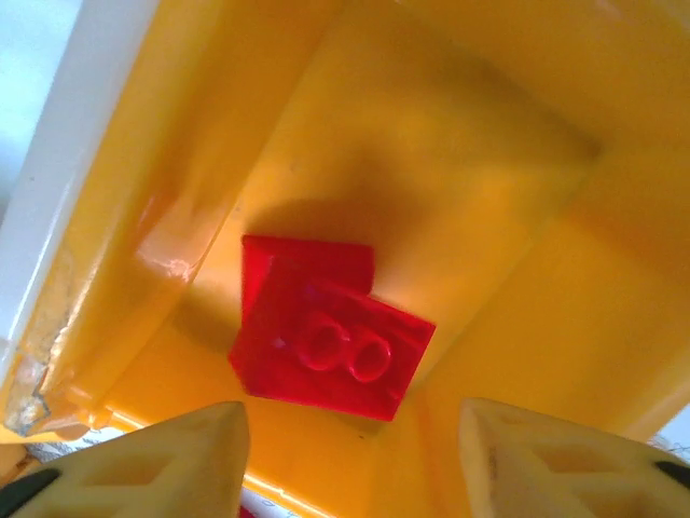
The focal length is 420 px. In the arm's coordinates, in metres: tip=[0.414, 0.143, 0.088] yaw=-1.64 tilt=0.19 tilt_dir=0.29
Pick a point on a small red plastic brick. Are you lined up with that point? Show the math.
Small red plastic brick: pixel (319, 344)
Going straight down, the gripper lands at: (362, 304)
Offset right in the picture ≈ -0.010 m
Offset up in the picture ≈ 0.010 m (measured in the arm's xy plane; from this camera angle, the point appears below the landing spot)
Picture right, in the arm's axes = (cos(yaw), sin(yaw)) = (cos(-1.64), sin(-1.64)) = (-0.069, -0.998)
Picture up, in the arm's axes = (-sin(yaw), cos(yaw)) = (0.998, -0.069)
Move = offset right × picture right + offset up × picture up = -0.010 × (-0.069, -0.998) + 0.010 × (0.998, -0.069) = (0.011, 0.009) m
Target = tip + move = (0.414, 0.143) + (0.011, 0.009) = (0.425, 0.152) m
Distance to move = √(0.011² + 0.009²) = 0.014 m
Lined up (within 0.02 m)? 0.014 < 0.02, so yes
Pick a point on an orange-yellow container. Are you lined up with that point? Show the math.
Orange-yellow container: pixel (499, 142)
Going straight down, the gripper lands at: (362, 304)
Offset right in the picture ≈ 0.046 m
Offset up in the picture ≈ 0.058 m
Picture right, in the arm's axes = (cos(yaw), sin(yaw)) = (cos(-1.64), sin(-1.64)) = (-0.069, -0.998)
Picture up, in the arm's axes = (-sin(yaw), cos(yaw)) = (0.998, -0.069)
Move = offset right × picture right + offset up × picture up = 0.046 × (-0.069, -0.998) + 0.058 × (0.998, -0.069) = (0.055, -0.050) m
Target = tip + move = (0.414, 0.143) + (0.055, -0.050) = (0.469, 0.093) m
Distance to move = √(0.055² + (-0.050)²) = 0.074 m
Lined up (within 0.02 m)? 0.074 ≥ 0.02, so no
